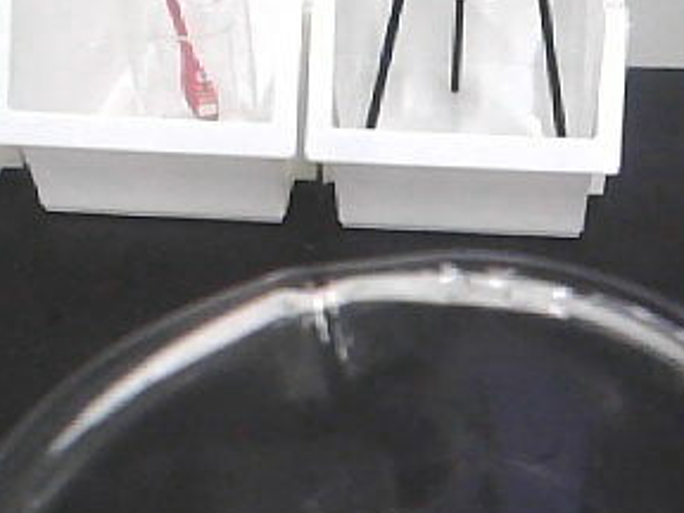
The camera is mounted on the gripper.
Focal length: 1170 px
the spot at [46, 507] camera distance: 10.3 cm
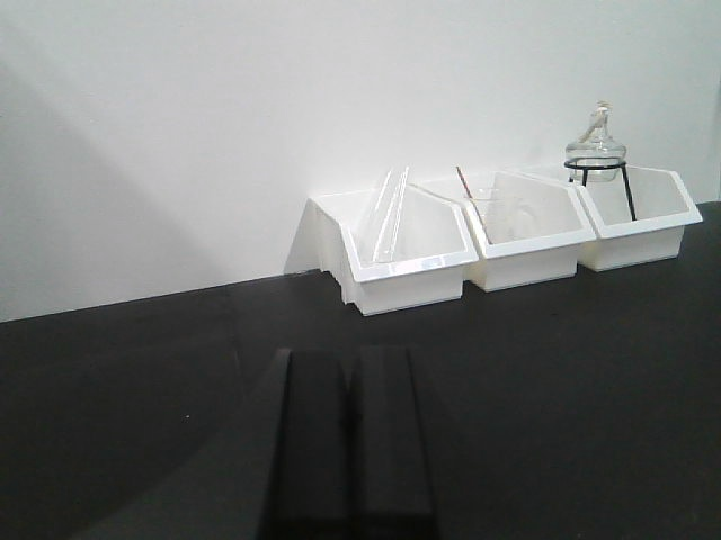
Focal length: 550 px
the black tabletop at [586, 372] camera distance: 49.3 cm
